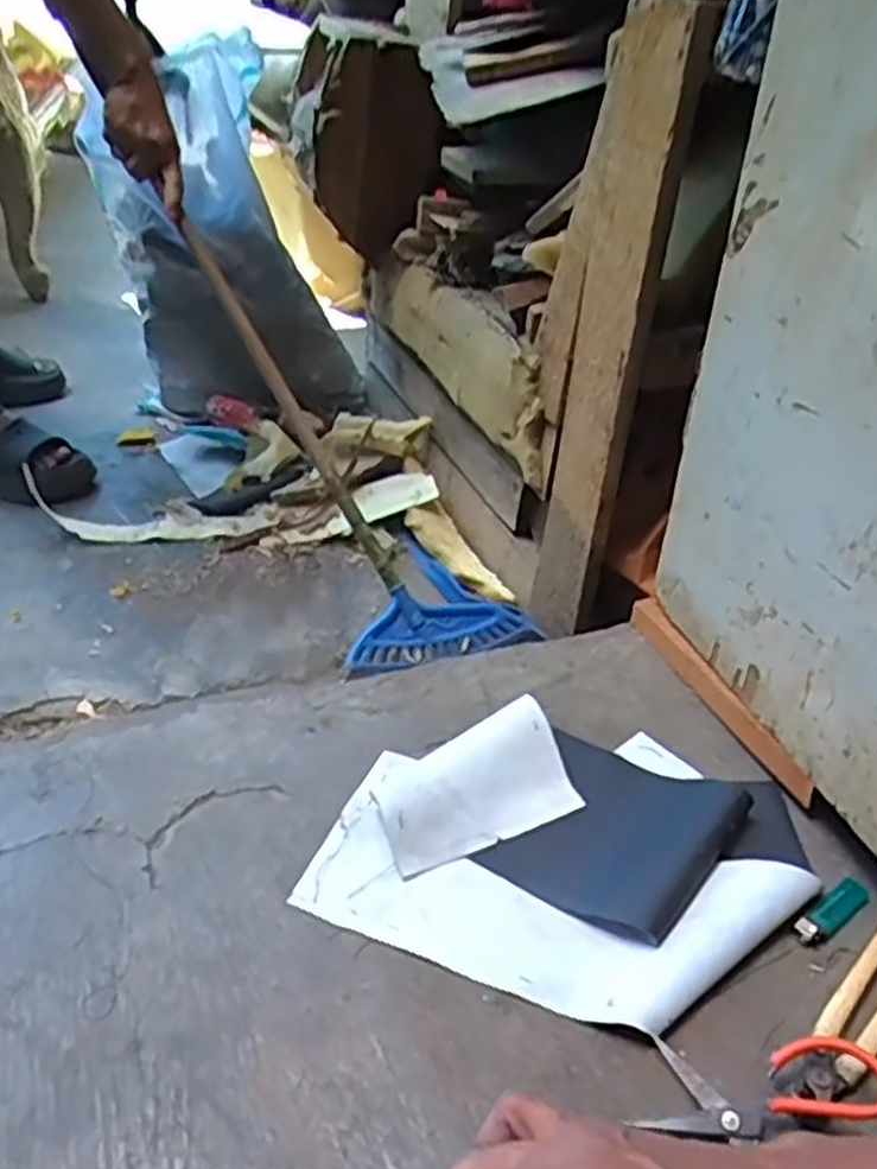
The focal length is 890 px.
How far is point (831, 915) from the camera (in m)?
0.73
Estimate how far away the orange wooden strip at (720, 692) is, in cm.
92.6
